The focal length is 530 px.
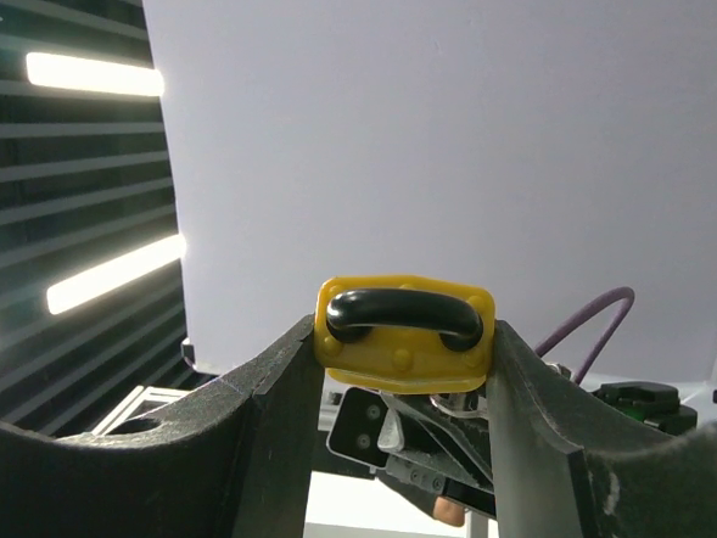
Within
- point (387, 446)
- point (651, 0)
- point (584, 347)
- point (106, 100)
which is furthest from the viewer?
point (106, 100)

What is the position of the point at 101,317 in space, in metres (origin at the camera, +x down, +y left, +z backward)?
(0.242, 1.288, -2.868)

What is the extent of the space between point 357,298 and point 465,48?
25.11 inches

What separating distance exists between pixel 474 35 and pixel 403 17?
95 millimetres

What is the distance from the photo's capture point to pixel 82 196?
9.029ft

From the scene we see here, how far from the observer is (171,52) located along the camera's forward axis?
0.78 meters

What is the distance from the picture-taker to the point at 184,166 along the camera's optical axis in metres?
0.85

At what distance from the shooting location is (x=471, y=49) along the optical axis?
66.9 cm

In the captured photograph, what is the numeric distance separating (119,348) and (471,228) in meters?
2.72

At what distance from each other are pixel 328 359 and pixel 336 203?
0.69 m

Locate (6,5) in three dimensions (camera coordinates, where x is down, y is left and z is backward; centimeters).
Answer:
(-104.7, 138.1, -225.6)

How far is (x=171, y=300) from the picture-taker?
3.41 m

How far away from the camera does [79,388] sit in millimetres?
2759

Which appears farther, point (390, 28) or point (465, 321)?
point (390, 28)

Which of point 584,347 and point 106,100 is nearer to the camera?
point 584,347

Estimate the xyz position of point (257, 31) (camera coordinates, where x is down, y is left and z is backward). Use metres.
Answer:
(-0.325, 0.135, -0.735)

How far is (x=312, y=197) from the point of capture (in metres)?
0.81

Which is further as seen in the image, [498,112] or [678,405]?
[498,112]

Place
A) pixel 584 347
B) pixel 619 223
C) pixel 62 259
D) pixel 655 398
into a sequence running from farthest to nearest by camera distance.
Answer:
pixel 62 259 → pixel 584 347 → pixel 619 223 → pixel 655 398

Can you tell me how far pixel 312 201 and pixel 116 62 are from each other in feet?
8.44

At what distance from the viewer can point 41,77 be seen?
234.3 centimetres

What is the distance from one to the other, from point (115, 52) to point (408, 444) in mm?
3153

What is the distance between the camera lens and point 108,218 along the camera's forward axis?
2937mm
